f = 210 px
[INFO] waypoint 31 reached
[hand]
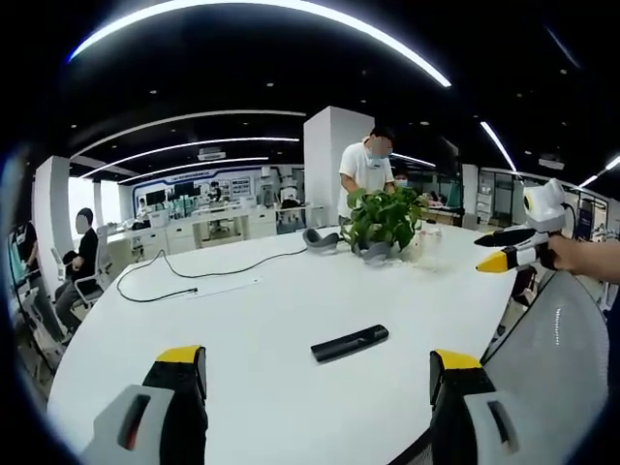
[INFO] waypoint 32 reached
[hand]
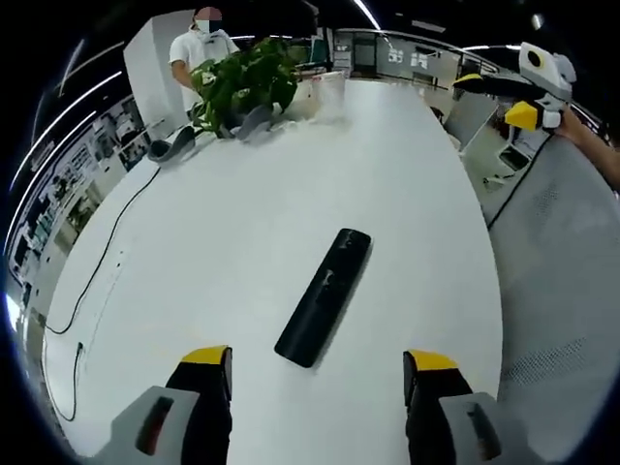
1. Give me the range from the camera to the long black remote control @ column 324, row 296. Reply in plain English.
0.18 meters from the camera.
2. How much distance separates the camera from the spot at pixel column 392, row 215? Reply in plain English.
Its depth is about 0.26 meters.
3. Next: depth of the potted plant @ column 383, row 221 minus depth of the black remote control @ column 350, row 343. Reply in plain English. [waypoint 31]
That's about 0.42 meters.
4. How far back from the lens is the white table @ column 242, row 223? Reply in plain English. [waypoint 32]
I'd say 0.27 meters.
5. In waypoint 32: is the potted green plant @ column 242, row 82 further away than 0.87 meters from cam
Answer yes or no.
no
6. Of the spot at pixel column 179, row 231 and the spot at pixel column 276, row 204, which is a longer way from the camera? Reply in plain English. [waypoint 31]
That's the spot at pixel column 276, row 204.
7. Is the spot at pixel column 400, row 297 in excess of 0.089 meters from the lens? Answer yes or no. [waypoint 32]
yes
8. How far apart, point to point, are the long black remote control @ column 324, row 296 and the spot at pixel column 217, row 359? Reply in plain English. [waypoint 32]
0.12 meters or so.
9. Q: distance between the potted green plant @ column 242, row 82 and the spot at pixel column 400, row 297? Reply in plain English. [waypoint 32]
Looks like 0.57 meters.
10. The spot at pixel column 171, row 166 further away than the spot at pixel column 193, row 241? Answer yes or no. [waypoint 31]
yes
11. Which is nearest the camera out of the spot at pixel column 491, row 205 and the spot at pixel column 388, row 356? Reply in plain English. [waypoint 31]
Closer: the spot at pixel column 388, row 356
